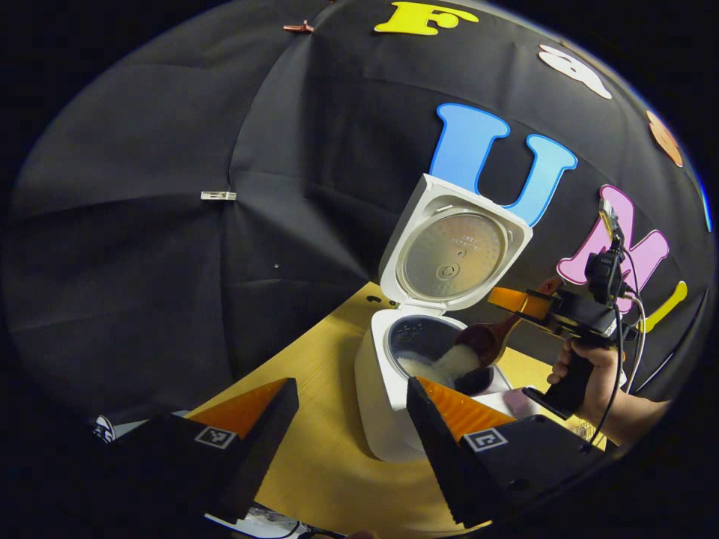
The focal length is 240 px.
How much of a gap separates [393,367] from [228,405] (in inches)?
9.54

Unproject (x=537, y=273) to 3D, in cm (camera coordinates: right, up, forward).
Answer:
(45.0, -0.8, 48.7)

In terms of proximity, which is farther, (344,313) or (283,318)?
(283,318)

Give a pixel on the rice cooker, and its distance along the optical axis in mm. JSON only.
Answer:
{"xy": [393, 389], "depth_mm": 255}

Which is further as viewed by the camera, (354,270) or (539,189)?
(354,270)

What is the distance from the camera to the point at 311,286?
800 mm

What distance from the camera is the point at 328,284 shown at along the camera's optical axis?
0.817 metres

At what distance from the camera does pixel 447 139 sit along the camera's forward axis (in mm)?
433

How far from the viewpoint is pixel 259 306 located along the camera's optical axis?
0.713 meters

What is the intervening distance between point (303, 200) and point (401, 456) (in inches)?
27.04

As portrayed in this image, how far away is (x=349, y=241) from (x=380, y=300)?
226 millimetres

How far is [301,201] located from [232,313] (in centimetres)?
43.2

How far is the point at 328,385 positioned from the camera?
0.378 m

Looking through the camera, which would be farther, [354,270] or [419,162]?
[354,270]

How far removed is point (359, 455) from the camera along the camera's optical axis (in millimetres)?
248

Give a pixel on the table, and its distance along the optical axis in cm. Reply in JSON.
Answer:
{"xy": [326, 448], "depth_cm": 24.9}

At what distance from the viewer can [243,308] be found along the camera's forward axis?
675mm

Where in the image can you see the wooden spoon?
(484,340)

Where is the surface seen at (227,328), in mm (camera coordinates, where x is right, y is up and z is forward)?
(-412, -206, 647)

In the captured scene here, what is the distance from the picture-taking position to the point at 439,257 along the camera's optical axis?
38.0cm
